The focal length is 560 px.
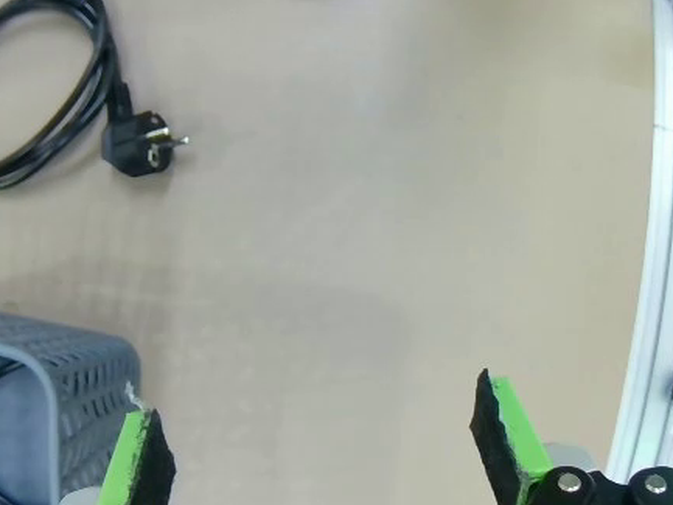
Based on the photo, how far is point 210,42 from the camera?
1.109 feet

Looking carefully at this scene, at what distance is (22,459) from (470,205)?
344mm

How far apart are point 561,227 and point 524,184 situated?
36 millimetres

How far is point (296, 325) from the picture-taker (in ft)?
1.09

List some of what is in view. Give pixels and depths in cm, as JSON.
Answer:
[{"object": "plug coil", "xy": [143, 148], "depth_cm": 30.9}]

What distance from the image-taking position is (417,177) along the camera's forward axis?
333 mm

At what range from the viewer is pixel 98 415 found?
0.869 feet

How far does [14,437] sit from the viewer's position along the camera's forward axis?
0.33 meters

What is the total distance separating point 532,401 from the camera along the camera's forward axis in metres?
0.33

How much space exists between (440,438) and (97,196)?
26.4cm

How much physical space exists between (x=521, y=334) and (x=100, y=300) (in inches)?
10.39

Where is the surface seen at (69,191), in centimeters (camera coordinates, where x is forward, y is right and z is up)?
(33.9, -17.4, 4.0)

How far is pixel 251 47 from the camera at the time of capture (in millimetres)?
337

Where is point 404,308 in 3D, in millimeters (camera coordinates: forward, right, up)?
(332, 41, -33)

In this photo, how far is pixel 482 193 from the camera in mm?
332
